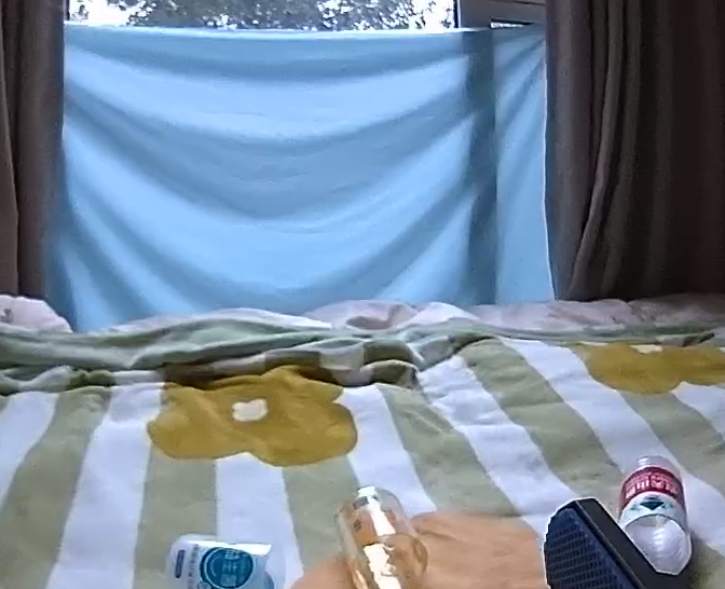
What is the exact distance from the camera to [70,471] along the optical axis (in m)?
0.613

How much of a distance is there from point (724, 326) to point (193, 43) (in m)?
1.132

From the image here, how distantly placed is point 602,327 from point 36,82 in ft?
3.484

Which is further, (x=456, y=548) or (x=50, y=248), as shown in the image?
(x=50, y=248)

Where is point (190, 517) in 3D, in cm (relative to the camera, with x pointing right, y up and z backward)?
(-15.3, -20.2, -56.8)

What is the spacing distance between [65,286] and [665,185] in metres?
1.208

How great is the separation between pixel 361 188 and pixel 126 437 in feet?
2.492

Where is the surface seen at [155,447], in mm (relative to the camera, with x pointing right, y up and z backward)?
(-220, -164, -681)

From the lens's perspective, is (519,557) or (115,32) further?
(115,32)

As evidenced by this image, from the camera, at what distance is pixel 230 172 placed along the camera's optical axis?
1.232 metres

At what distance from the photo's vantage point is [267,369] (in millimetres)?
867

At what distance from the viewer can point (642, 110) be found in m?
1.277

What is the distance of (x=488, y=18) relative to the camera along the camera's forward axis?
1392 millimetres

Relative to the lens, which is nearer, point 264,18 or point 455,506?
point 455,506

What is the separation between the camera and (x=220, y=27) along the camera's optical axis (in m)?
1.293

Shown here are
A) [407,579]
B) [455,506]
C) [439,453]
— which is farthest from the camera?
[439,453]

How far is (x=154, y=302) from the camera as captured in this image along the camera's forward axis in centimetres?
121.4

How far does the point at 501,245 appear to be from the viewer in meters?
1.363

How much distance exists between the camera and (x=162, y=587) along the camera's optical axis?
47.3 cm

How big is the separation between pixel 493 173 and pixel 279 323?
0.635 metres

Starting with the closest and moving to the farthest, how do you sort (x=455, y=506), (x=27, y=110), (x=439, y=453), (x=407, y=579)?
(x=407, y=579) → (x=455, y=506) → (x=439, y=453) → (x=27, y=110)

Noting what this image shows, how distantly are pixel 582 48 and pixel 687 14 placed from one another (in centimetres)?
28.1

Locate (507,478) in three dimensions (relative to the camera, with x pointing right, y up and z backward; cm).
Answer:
(14.8, -18.0, -63.7)
